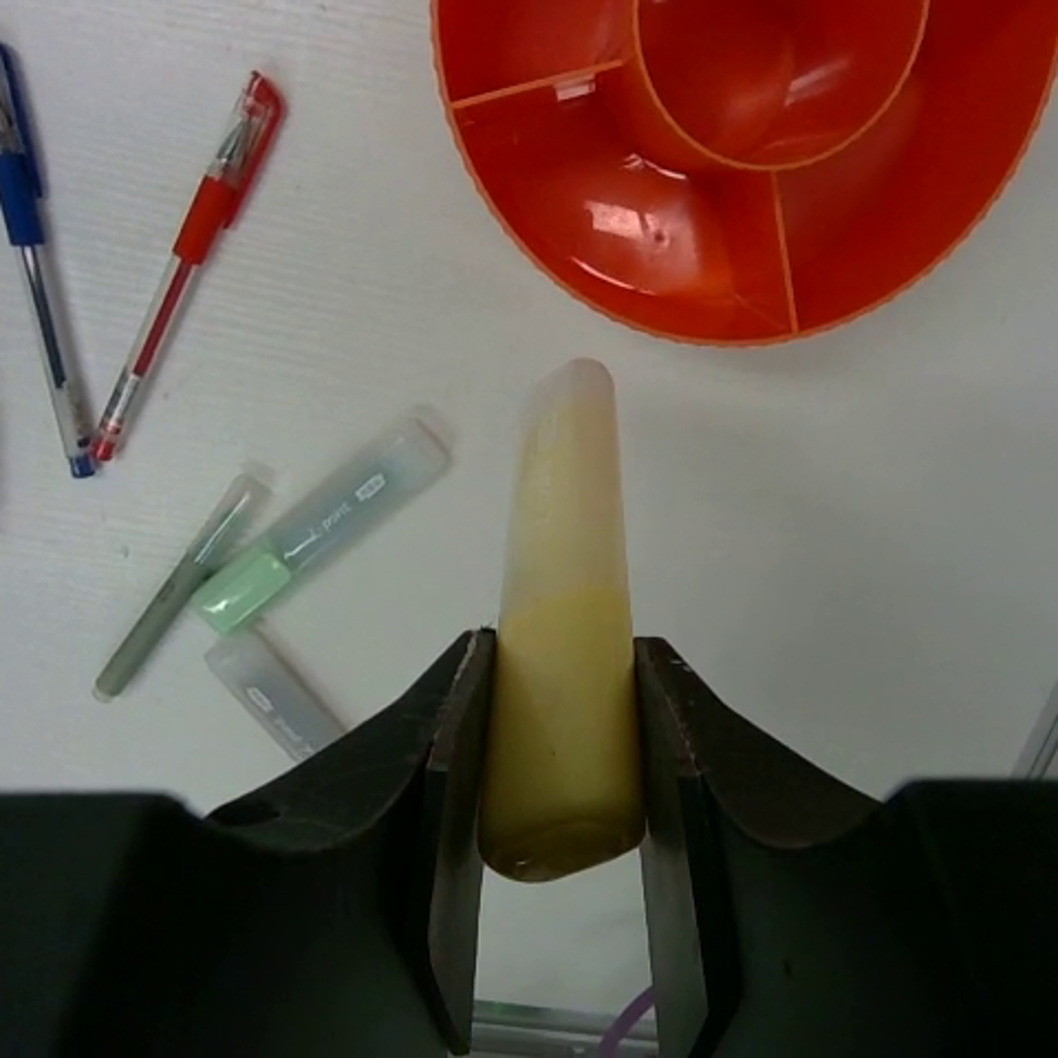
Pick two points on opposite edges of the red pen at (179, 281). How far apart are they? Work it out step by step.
True size ≈ 14.8 cm
Edges: (97, 458), (272, 85)
Size in the image = √((272 − 97)² + (458 − 85)²) = 412 px
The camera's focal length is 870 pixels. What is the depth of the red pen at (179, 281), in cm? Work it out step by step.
Distance = focal length × true size ÷ size in the image = 870 × 14.8 ÷ 412 = 31.3 cm
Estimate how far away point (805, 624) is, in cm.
37.0
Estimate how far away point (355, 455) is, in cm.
33.2
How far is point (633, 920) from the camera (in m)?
0.432
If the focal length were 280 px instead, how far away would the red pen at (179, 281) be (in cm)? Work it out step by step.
Distance = focal length × true size ÷ size in the image = 280 × 14.8 ÷ 412 = 10.1 cm
